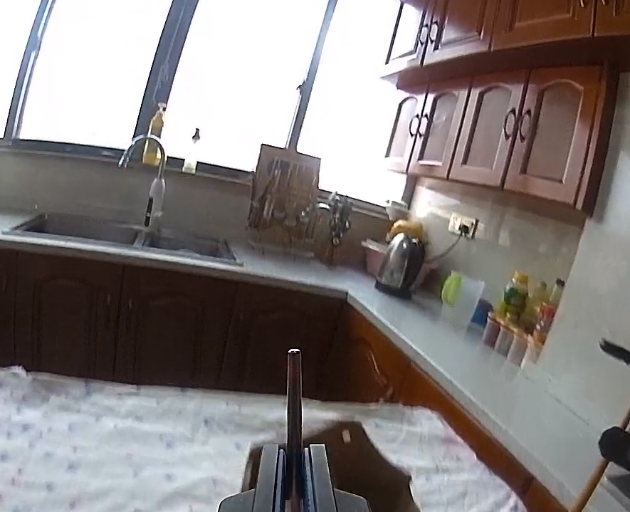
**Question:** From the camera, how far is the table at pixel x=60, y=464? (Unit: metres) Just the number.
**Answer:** 0.40

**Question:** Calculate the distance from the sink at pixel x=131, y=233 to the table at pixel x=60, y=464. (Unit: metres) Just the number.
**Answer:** 1.28

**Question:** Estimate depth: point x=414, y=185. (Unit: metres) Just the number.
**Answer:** 2.28

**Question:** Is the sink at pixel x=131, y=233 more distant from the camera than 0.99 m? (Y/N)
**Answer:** Y

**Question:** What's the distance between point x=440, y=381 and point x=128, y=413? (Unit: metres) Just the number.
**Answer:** 0.66

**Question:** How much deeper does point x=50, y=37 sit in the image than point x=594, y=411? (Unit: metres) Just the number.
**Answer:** 0.76

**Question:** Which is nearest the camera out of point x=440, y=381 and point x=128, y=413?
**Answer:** point x=128, y=413

